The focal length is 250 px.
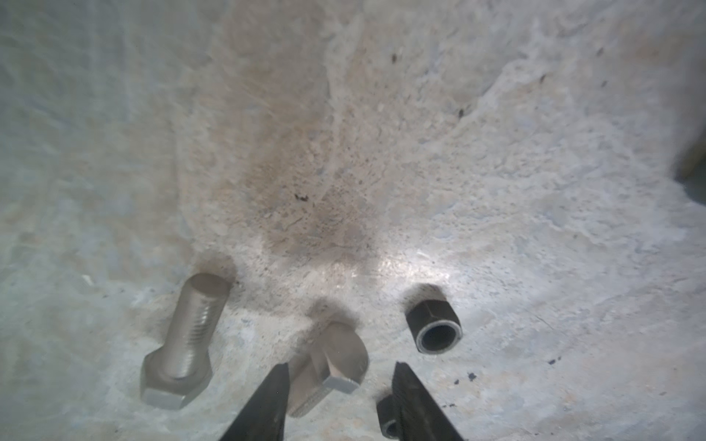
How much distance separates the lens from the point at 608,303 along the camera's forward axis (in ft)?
0.399

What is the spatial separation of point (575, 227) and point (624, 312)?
67mm

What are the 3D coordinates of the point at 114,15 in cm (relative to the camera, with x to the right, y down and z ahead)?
(-5.8, -5.3, 6.3)

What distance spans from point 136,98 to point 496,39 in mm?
105

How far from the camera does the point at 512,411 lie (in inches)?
6.27

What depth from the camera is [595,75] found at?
3.03 inches

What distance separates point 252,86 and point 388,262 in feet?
0.246

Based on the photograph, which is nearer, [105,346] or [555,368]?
[105,346]

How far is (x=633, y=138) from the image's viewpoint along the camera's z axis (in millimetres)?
86

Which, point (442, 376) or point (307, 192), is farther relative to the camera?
point (442, 376)

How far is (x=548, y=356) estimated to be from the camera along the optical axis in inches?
5.39

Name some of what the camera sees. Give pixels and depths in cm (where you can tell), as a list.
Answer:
- black hex nut (433, 324): 10.3 cm
- bench (381, 153): 8.3 cm
- stubby silver hex bolt (335, 351)

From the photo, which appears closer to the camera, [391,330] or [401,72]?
[401,72]

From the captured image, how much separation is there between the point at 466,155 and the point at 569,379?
0.155m

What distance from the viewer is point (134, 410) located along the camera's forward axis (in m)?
0.133

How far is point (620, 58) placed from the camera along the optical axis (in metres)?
0.075

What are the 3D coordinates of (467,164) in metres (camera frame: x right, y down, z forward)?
(0.045, -0.023, 0.087)

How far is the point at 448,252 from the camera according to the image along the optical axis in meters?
0.102
